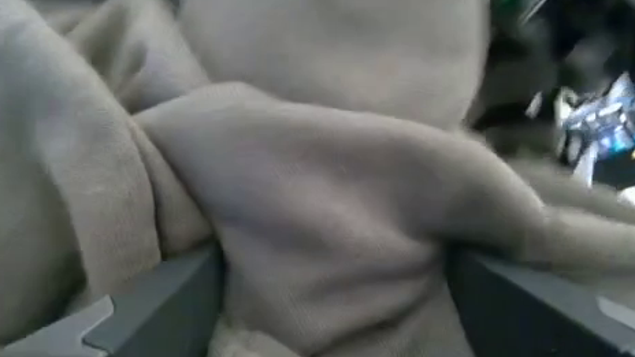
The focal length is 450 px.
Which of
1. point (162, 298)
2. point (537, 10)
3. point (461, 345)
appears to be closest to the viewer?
point (162, 298)

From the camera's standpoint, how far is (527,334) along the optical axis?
3.12 inches

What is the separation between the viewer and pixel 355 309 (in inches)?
3.68

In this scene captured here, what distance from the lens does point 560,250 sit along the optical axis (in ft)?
0.310

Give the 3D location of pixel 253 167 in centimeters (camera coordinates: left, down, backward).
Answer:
(1.3, -0.2, -8.9)

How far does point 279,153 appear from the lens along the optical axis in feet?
0.293

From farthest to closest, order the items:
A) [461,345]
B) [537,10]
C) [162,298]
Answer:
[537,10], [461,345], [162,298]

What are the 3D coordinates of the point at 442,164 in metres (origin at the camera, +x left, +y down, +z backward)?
(-0.025, -0.003, -0.090)

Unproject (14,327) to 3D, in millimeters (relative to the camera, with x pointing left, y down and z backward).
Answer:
(68, 33, -93)

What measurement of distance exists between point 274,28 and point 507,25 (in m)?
0.094

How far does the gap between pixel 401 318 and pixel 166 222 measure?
0.055 m

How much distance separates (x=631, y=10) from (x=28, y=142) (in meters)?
0.190

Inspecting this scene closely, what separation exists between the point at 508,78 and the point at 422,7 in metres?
0.079

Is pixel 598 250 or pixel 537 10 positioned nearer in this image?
pixel 598 250

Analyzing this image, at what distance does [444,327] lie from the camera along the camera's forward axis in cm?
10.0

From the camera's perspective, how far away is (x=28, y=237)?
8.9cm

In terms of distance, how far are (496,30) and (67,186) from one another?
0.145 meters

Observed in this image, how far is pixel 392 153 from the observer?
9.1 centimetres

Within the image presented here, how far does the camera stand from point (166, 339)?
0.072 meters

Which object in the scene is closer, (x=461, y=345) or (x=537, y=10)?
(x=461, y=345)

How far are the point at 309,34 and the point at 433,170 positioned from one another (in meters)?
0.043

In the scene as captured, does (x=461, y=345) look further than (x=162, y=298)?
Yes

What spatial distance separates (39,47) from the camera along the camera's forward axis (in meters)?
0.088
